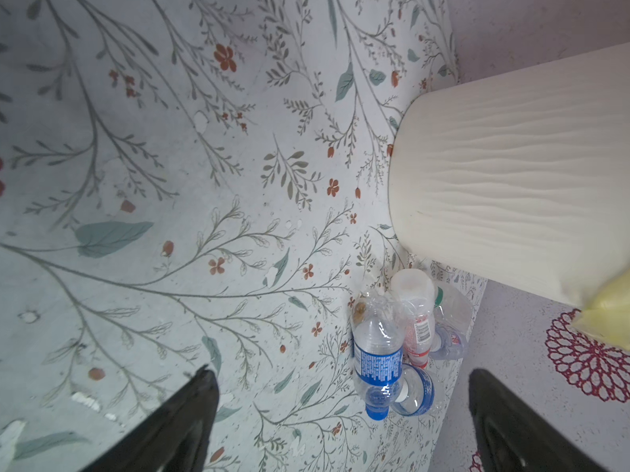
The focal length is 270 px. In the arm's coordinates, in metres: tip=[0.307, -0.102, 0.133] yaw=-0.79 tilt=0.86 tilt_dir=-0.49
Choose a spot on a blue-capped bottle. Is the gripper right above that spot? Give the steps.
Blue-capped bottle: pixel (378, 334)
Spot straight below the gripper: (197, 280)
Error right in the picture ≈ 0.150 m
Error up in the picture ≈ -0.093 m
Picture right, in the arm's axes = (cos(yaw), sin(yaw)) = (cos(-0.79), sin(-0.79)) = (0.704, -0.710)
Picture up, in the arm's axes = (-sin(yaw), cos(yaw)) = (0.710, 0.704)
Move = error right · picture right + error up · picture up = 0.150 · (0.704, -0.710) + (-0.093) · (0.710, 0.704) = (0.040, -0.172) m
New position = tip + move = (0.307, -0.102) + (0.040, -0.172) = (0.347, -0.274) m
Distance to move = √(0.040² + (-0.172)²) = 0.177 m
Lined up (within 0.02 m)? 0.177 ≥ 0.02, so no
